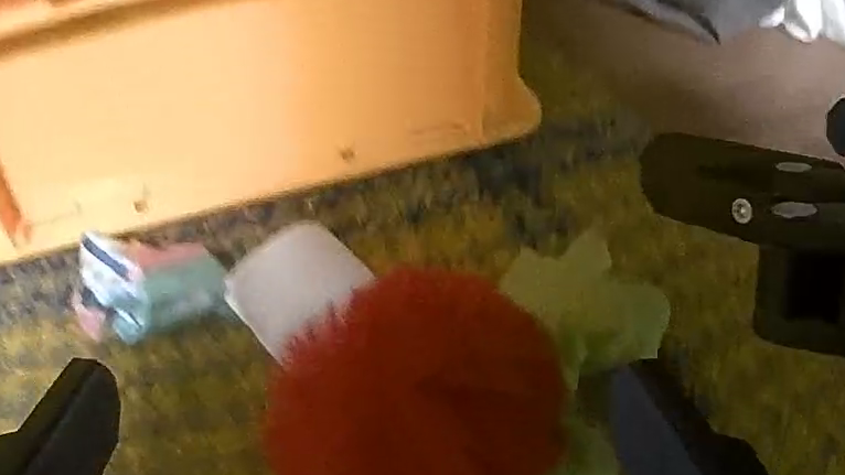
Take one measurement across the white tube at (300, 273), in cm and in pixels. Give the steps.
Real size ≈ 4.2 cm
Opposite edges: (246, 324), (338, 240)
Apparent size = √((338 - 246)² + (324 - 240)²) = 125 px
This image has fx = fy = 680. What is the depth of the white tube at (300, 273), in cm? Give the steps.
Distance from the camera = focal length · real size / apparent size = 680 · 4.2 / 125 = 22.8 cm
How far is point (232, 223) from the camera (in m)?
0.290
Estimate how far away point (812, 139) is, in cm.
32.2
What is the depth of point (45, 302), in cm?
26.0
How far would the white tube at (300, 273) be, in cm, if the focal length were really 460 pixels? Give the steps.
Distance from the camera = focal length · real size / apparent size = 460 · 4.2 / 125 = 15.5 cm
